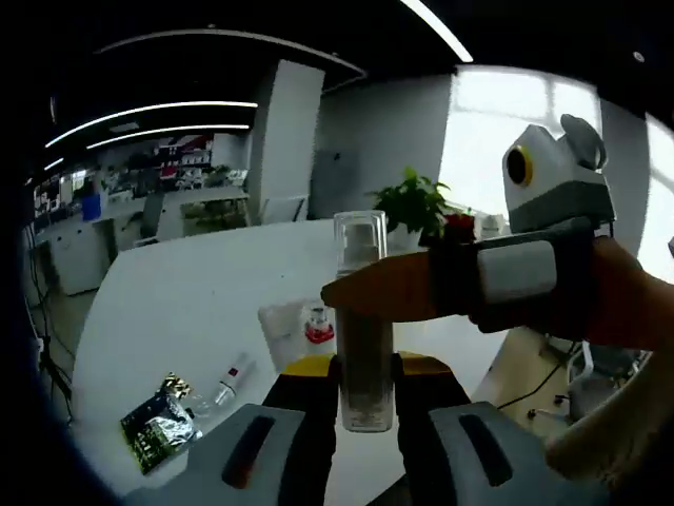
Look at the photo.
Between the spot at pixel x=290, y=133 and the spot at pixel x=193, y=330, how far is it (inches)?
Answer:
Just about 104.7 in.
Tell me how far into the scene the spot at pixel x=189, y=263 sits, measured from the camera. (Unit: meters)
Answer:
The spot at pixel x=189, y=263 sits about 0.638 m away.
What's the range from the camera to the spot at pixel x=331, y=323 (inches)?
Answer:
Estimated at 11.7 in.
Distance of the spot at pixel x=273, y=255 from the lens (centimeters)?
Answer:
79.5 cm from the camera.
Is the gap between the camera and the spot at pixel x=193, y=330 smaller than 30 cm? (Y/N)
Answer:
N
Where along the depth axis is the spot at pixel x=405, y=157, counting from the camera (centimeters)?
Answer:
Roughly 241.0 cm.
